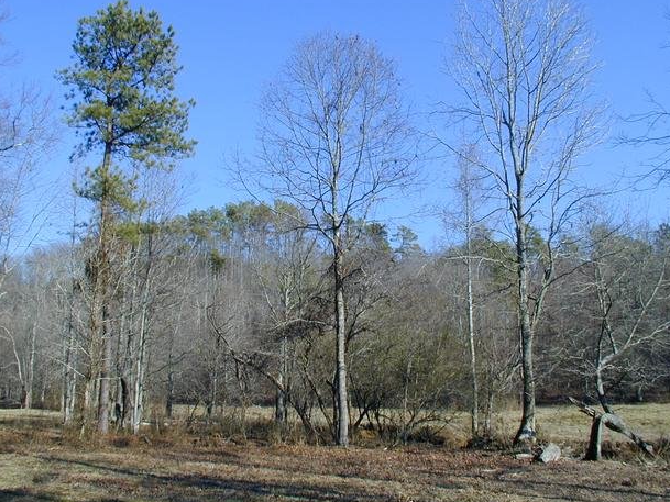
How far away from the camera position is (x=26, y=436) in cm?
1587

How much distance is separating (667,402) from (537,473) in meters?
28.8

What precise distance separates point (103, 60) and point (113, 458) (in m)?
11.9

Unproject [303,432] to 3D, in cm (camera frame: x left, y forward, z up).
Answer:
(92, 1838, -522)

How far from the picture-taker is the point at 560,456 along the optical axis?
11.7 m

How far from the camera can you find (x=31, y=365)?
154 feet

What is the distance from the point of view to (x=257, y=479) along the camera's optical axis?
9.58 m

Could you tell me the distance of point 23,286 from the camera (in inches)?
2134

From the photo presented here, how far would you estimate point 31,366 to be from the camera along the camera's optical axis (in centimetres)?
4692

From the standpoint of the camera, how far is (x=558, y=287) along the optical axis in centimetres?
1785

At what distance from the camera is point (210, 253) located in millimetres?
45729

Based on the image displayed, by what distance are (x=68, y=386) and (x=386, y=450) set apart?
21.0 m

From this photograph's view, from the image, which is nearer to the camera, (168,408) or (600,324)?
(600,324)

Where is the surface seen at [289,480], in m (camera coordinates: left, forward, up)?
(0.66, 9.43, -3.39)

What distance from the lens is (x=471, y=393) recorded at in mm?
19036

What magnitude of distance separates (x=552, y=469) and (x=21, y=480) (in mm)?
8058

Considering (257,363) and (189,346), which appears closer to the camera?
(257,363)

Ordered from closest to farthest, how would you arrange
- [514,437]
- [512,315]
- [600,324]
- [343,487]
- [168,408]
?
[343,487] < [514,437] < [600,324] < [512,315] < [168,408]

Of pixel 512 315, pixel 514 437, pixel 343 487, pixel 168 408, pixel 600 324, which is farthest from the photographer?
pixel 168 408

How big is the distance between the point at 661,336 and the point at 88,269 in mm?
15426

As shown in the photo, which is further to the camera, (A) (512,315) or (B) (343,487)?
(A) (512,315)

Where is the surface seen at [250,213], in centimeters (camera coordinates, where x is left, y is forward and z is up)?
(609, 4593, 269)

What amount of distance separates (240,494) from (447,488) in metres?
2.75
